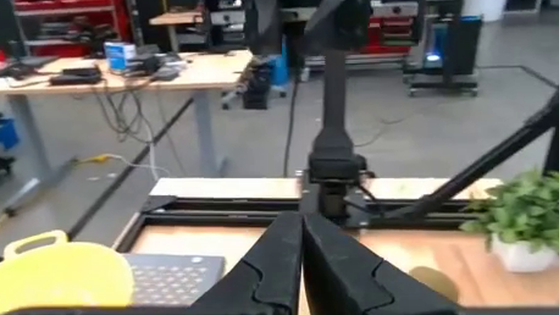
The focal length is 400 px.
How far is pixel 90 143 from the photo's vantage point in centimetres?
323.1

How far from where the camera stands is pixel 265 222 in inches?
29.19

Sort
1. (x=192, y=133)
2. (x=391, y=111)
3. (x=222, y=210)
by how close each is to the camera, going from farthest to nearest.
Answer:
(x=391, y=111) > (x=192, y=133) > (x=222, y=210)

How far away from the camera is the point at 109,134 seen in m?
3.37

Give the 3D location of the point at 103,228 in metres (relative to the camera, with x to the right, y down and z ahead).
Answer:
(-1.001, 0.405, 2.194)

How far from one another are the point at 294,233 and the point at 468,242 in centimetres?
68.3

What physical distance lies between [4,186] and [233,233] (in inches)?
104.39

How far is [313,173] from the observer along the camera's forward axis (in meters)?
0.69

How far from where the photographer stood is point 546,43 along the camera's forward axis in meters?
5.25

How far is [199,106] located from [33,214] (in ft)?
3.98

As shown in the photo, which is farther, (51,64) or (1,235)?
(51,64)

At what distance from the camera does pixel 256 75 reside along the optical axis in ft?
7.54

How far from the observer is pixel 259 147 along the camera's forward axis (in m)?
3.04

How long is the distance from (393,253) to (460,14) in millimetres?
3515

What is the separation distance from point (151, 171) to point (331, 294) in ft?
9.37

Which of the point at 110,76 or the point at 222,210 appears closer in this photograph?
the point at 222,210

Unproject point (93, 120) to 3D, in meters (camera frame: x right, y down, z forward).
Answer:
(-1.761, -0.351, 3.667)

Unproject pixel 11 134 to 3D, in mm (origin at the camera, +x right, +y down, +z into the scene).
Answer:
(-2129, -179, 3043)

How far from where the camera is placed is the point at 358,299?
0.06m

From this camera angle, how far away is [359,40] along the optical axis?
1.025 ft

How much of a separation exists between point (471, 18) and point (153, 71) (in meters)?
2.92

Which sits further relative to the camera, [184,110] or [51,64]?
[184,110]

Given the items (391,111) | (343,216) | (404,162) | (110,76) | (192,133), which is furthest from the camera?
(391,111)
